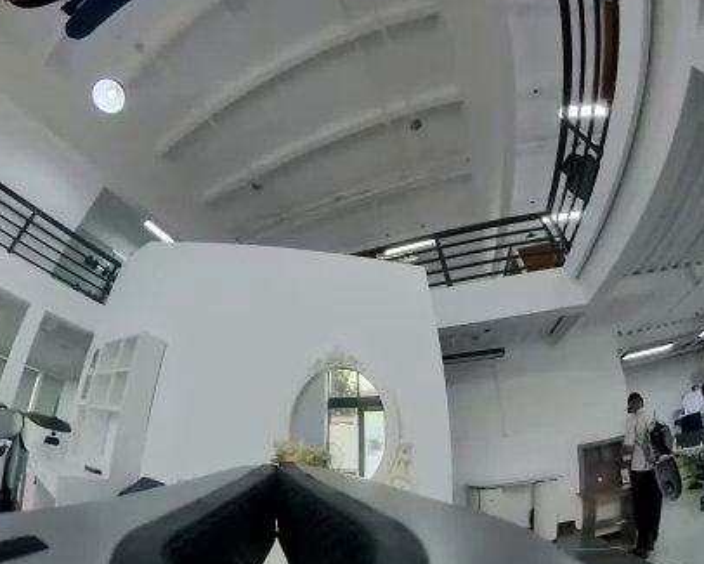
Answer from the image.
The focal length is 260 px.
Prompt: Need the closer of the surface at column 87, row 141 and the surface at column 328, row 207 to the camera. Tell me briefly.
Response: The surface at column 87, row 141, I think.

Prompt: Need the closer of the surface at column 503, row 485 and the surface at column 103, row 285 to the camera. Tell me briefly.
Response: The surface at column 503, row 485, I think.

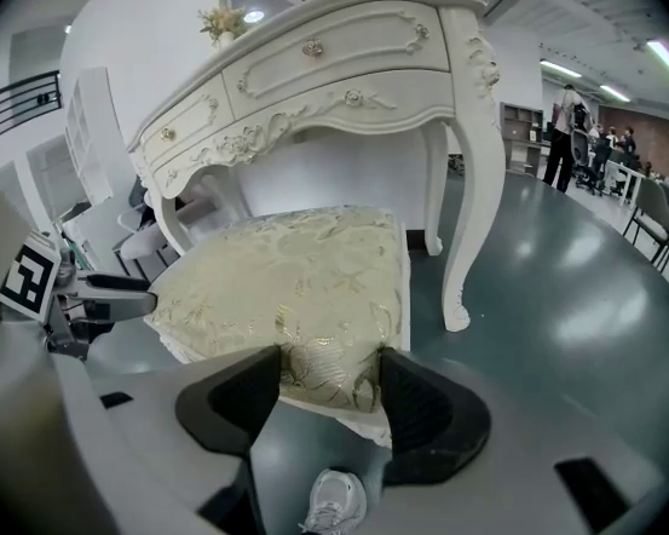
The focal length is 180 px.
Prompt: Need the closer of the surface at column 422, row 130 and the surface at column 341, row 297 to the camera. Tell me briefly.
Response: The surface at column 341, row 297, I think.

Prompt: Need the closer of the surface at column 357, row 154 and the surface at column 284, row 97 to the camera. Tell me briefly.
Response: The surface at column 284, row 97, I think.

